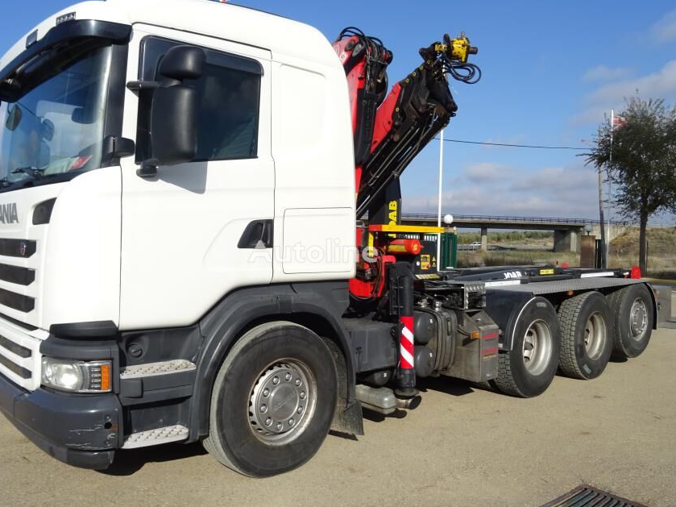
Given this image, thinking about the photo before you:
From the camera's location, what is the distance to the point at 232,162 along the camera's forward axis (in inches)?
152

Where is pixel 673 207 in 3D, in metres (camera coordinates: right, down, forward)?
(13.80, -1.89, 25.27)

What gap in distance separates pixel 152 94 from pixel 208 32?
0.67 meters

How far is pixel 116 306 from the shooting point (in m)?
3.33

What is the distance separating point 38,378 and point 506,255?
40718 mm

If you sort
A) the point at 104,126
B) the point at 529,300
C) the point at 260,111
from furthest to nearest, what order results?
the point at 529,300 > the point at 260,111 > the point at 104,126

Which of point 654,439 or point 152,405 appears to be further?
point 654,439

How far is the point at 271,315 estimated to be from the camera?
409 centimetres

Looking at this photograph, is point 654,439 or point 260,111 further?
point 654,439

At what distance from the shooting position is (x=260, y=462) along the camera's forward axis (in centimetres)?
394

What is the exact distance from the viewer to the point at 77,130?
3.50 meters

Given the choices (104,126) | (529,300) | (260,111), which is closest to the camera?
(104,126)

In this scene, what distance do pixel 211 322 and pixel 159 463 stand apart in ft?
4.50

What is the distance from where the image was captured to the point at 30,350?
11.4 ft

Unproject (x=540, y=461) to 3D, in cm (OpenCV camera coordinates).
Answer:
(154, 158, 464)

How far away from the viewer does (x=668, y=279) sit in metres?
25.7

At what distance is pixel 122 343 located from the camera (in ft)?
11.2

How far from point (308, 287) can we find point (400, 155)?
236 cm

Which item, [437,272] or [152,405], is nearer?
[152,405]

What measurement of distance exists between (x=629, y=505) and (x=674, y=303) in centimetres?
1389

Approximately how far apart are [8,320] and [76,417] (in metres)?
1.21

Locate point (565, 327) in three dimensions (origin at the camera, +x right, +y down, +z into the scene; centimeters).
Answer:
(268, 87, 720)

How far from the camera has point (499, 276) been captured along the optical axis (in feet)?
24.6
